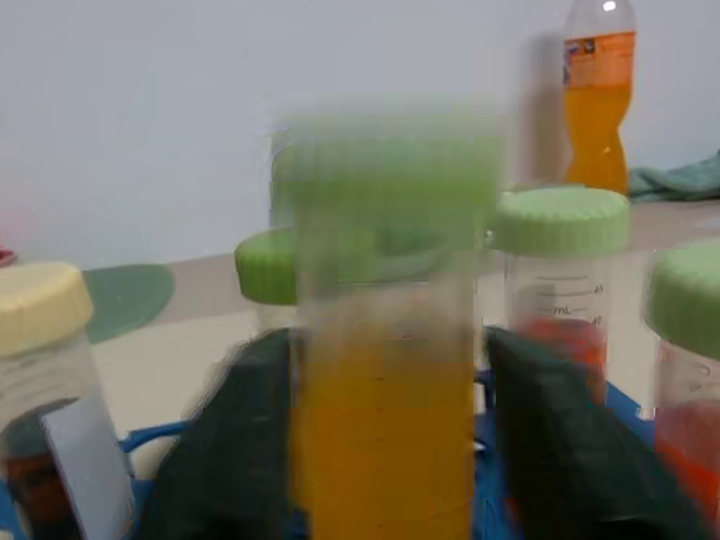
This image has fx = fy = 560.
Q: Work out how far pixel column 615, row 209 is from the camera's viewpoint. Round it. Write numbers in words.
A: fourteen centimetres
Q: i need the depth for pixel column 692, row 391
Round it. Write numbers in words.
A: ten centimetres
Q: is pixel column 26, row 481 behind pixel column 351, row 186 depth-wise
Yes or no?
A: yes
Q: Guess how far pixel column 403, row 457 is from the lens. Round it. Write numbers in words.
A: ten centimetres
Q: Along the camera's depth axis, how much farther is pixel column 550, row 176 than pixel column 454, row 419? Round it. Write numbers in words.
A: fifty-three centimetres
